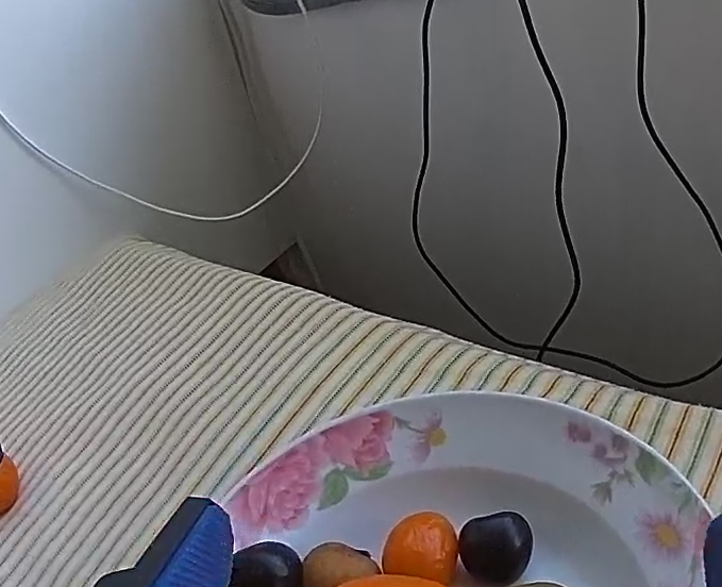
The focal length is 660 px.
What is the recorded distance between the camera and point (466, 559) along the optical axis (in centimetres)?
19.5

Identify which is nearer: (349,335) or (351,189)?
(349,335)

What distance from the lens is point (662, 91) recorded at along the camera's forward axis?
316 millimetres

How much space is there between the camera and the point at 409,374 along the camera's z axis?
291mm

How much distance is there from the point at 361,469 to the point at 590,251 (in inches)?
9.83

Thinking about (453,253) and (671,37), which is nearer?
(671,37)

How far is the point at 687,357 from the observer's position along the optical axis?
1.384ft

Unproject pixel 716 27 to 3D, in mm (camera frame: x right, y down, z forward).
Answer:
(174, -139, 277)

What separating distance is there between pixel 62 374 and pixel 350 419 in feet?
0.73

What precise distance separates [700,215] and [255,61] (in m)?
0.37

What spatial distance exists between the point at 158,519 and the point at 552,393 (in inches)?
6.91

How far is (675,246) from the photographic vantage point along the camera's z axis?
37.3 cm

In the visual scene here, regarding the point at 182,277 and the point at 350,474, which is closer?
the point at 350,474

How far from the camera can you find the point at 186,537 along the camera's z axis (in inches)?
3.88

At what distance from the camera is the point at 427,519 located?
0.20 meters

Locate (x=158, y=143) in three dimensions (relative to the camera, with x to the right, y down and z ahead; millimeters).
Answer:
(-169, -124, 516)

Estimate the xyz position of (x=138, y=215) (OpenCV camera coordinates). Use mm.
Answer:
(-184, -65, 517)

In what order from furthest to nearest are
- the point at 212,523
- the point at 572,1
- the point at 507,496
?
the point at 572,1 > the point at 507,496 > the point at 212,523

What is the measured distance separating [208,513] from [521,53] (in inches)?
12.71

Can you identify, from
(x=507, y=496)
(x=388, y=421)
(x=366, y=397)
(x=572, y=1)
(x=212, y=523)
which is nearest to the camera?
(x=212, y=523)

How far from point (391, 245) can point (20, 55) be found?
329 mm

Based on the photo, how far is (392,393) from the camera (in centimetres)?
28.5

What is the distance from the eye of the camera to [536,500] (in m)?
0.20
